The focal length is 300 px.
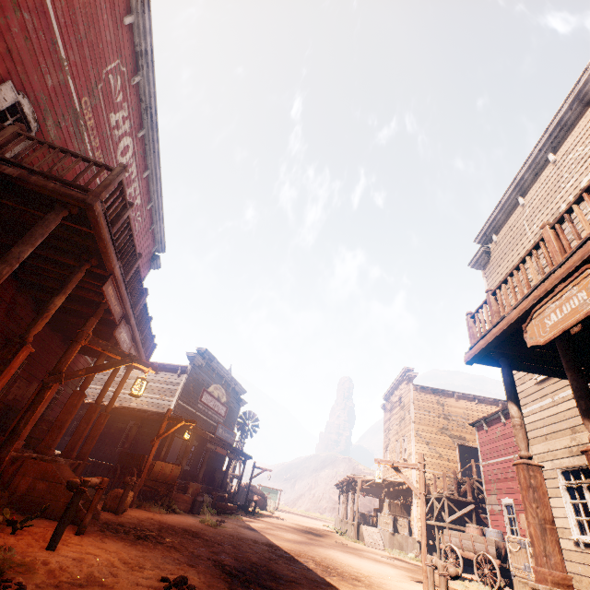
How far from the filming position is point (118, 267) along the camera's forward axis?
6.75 m

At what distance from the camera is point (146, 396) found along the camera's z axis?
1920cm

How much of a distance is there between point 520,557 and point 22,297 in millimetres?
17901

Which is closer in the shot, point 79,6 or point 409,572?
point 79,6

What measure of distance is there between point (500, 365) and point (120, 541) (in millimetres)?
8698

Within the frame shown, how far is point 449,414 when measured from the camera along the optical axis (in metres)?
23.4

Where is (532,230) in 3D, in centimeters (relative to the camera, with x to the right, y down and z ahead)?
(834, -225, 1036)

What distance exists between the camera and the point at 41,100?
23.5ft

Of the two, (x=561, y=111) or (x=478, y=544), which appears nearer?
(x=561, y=111)

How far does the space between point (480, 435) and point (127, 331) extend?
18.9 m

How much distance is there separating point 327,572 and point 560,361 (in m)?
7.60

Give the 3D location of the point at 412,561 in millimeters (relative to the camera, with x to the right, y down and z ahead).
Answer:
(6070, 13782, 15234)

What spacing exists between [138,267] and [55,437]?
197 inches

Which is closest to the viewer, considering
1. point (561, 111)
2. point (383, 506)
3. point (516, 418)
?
point (516, 418)

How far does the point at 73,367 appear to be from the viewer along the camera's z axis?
13.5 m

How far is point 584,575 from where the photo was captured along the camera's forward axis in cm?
670

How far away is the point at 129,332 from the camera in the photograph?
9.04m

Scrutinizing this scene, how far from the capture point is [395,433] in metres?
27.3

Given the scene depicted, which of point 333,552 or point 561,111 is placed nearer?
point 561,111

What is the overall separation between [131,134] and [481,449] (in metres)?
23.1

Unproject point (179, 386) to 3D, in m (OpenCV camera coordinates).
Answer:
(-7.51, 5.96, 19.16)

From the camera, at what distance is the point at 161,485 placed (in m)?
12.2

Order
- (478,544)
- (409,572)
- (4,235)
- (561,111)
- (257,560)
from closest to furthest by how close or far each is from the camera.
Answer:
(4,235) → (257,560) → (561,111) → (409,572) → (478,544)
